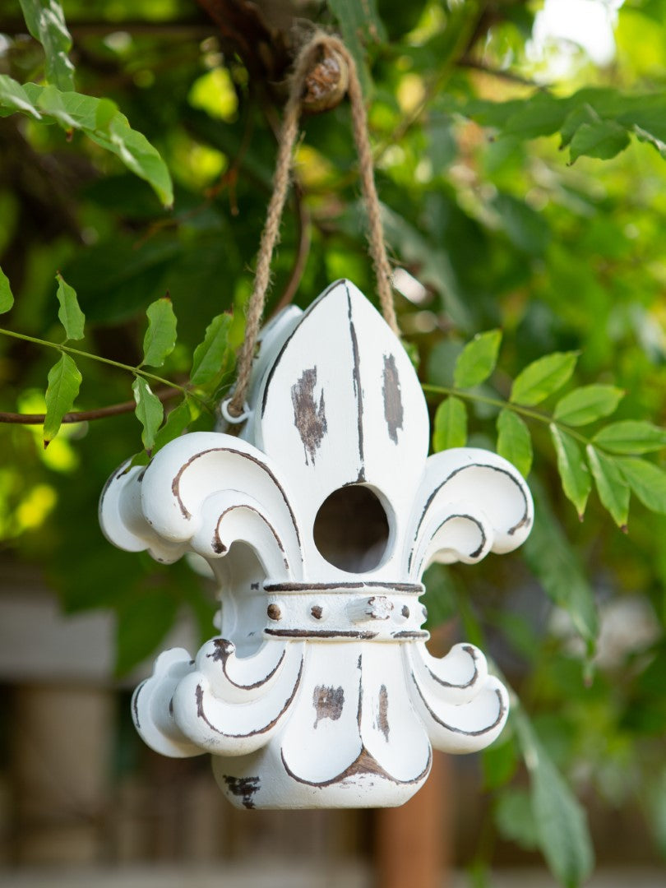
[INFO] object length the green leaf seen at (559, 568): 10.4 cm
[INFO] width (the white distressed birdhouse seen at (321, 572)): 17.6 cm
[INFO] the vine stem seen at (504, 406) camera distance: 73.0 cm
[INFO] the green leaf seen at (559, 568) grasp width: 2.7 cm
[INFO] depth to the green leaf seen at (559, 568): 88.3 cm
